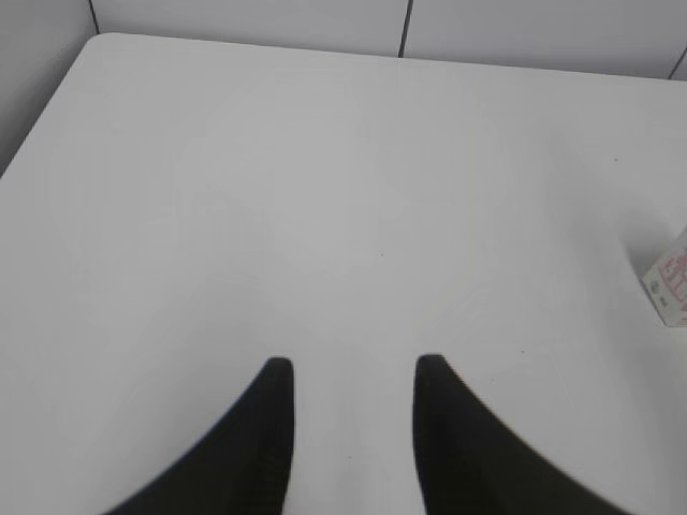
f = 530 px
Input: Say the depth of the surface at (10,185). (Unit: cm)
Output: Depth: 40.9cm.
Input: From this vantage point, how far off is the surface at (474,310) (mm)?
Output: It's roughly 357mm from the lens.
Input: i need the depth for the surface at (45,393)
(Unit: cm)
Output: It's about 29.9cm away.
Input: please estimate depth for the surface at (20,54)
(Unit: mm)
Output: Somewhere near 461mm.
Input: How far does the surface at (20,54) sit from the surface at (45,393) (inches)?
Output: Around 12.4in.
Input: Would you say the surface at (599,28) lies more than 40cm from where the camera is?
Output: Yes.
